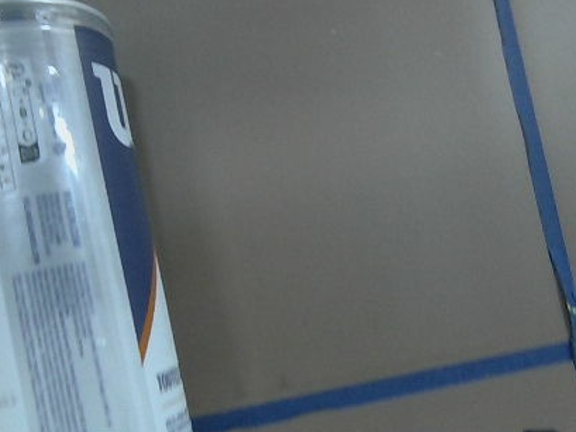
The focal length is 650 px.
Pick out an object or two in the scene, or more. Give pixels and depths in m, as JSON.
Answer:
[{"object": "tennis ball bucket", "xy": [57, 324], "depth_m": 0.210}]

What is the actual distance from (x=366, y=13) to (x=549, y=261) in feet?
0.497

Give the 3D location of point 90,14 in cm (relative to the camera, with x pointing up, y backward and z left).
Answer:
(7.3, -23.6, 7.2)

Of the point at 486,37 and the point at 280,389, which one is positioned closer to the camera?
the point at 280,389

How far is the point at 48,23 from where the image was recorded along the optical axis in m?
0.222

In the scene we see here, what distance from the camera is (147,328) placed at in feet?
0.735

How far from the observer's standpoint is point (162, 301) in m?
0.240

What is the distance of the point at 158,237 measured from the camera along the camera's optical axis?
0.291 m

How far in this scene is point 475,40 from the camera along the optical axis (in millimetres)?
332

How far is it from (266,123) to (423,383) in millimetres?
142

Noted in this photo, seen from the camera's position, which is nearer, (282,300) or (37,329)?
(37,329)

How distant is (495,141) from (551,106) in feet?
0.122

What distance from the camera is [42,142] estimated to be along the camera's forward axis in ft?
0.708

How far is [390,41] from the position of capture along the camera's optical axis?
12.75 inches

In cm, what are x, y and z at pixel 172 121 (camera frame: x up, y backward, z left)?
(4.3, -29.9, 5.3)

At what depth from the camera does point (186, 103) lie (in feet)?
0.987

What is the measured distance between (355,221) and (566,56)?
14.4cm

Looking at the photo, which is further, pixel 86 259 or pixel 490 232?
pixel 490 232
